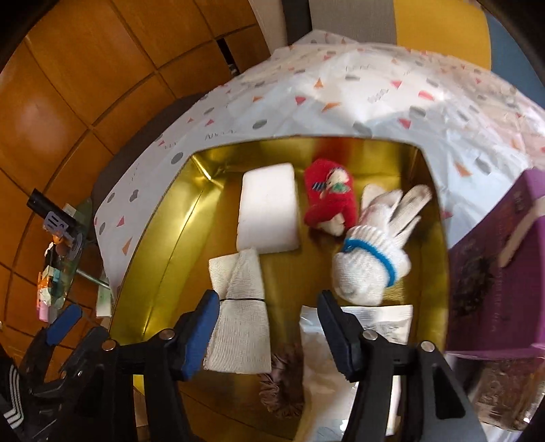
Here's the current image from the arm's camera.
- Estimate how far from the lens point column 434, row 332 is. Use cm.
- 9.6 cm.
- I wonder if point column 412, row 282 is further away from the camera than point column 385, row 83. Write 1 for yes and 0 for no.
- 0
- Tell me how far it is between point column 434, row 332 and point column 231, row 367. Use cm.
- 14.7 cm.
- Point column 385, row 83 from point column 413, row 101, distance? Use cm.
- 6.7 cm.
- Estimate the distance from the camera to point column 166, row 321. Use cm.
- 20.6 cm.
